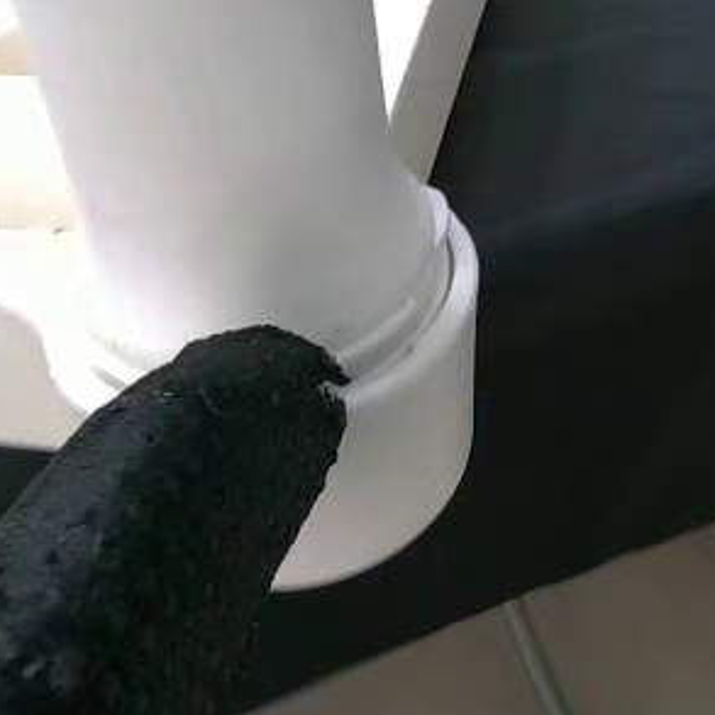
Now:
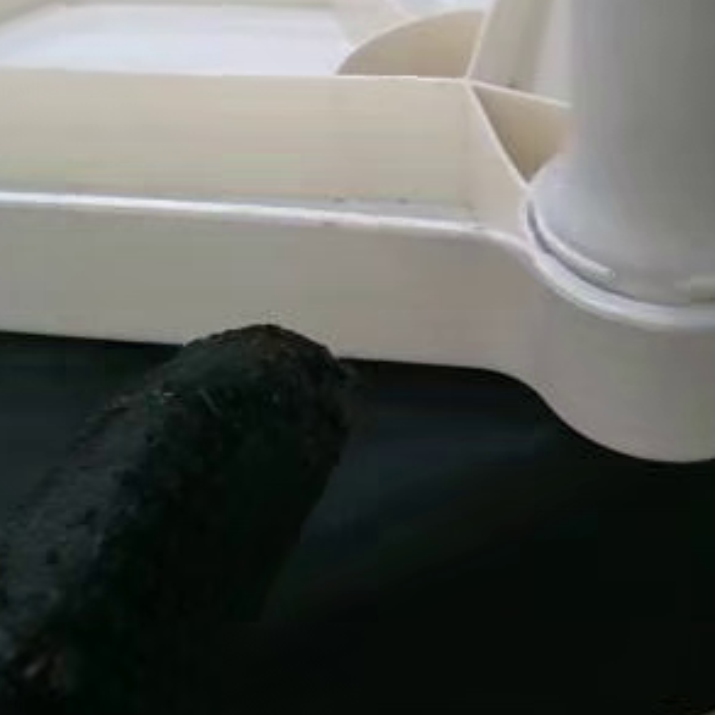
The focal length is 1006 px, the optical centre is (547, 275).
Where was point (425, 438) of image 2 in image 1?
hidden
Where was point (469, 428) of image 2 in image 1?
hidden
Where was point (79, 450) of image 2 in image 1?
on the gripper
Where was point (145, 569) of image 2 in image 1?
on the gripper
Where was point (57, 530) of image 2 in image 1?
on the gripper
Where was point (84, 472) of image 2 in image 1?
on the gripper
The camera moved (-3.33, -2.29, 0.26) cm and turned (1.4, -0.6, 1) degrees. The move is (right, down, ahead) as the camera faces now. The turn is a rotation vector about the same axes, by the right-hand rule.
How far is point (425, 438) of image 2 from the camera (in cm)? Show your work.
In image 1: hidden, so can't triangulate
Depth by eye ≈ 18.4 cm
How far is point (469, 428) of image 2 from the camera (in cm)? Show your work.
In image 1: hidden, so can't triangulate
Depth by eye ≈ 18.5 cm
